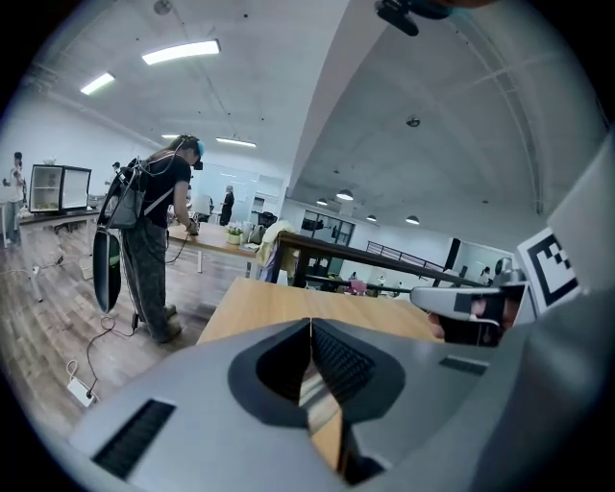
Measured from the camera, point 279,164 is 4.57m away.
Point 404,180 is at a depth of 3.82m.
Between point 418,234 and point 288,272, the one that lies farther from the camera is point 418,234.
The photo places point 381,314 at a depth of 0.65m.
Point 380,311 lies at roughly 0.68m from the camera.
Point 279,164 and point 380,311 are 5.19m apart.
